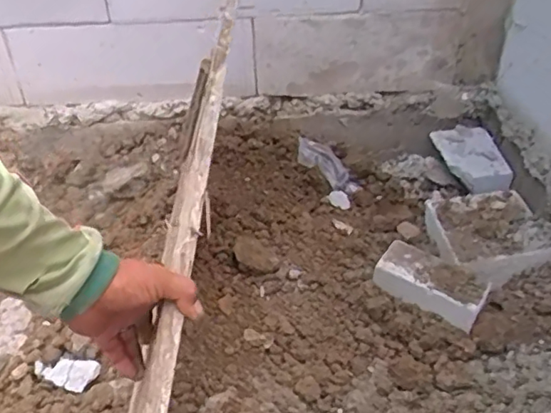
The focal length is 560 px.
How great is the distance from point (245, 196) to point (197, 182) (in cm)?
64.8

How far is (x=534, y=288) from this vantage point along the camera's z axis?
108.9 centimetres

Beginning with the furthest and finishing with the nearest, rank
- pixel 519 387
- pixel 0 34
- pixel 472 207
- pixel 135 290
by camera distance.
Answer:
pixel 0 34 → pixel 472 207 → pixel 519 387 → pixel 135 290

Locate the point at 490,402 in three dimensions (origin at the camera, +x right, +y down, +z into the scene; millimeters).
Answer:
(331, 302, 862)

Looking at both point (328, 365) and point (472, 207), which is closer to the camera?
point (328, 365)

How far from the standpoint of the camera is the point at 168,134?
4.588 feet

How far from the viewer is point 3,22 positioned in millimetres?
1301

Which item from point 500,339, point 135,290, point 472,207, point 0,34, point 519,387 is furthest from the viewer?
point 0,34

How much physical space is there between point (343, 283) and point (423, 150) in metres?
0.528

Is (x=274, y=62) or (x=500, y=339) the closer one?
(x=500, y=339)

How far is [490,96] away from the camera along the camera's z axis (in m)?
1.352

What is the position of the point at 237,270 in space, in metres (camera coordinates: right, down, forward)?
(-0.068, 0.117, 1.016)

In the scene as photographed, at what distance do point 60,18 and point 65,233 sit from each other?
3.389ft

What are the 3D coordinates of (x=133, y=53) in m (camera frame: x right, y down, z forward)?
(-0.341, -0.368, 1.356)

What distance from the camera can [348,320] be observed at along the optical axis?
3.366ft

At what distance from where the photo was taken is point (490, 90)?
134.7 cm

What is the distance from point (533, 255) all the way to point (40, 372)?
912mm

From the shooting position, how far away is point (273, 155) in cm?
134.2

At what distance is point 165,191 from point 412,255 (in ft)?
1.763

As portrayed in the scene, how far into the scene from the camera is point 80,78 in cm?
138.1

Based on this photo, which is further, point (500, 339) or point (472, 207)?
point (472, 207)

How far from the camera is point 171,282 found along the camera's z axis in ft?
1.665

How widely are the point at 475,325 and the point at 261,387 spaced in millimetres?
415
